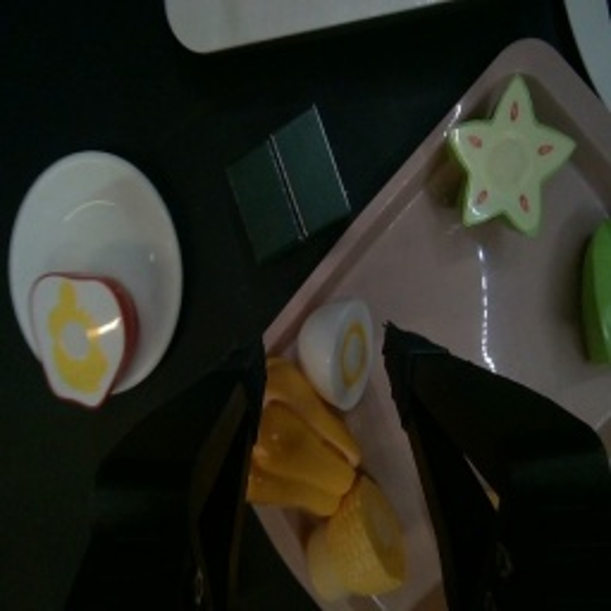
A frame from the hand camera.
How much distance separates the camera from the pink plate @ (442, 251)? Somewhere near 206 mm.
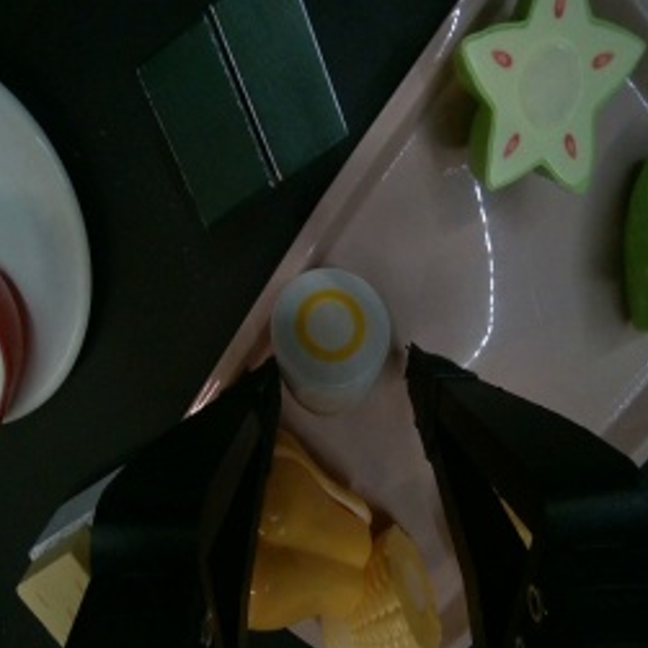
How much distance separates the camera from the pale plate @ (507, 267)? Somewhere near 156 mm.
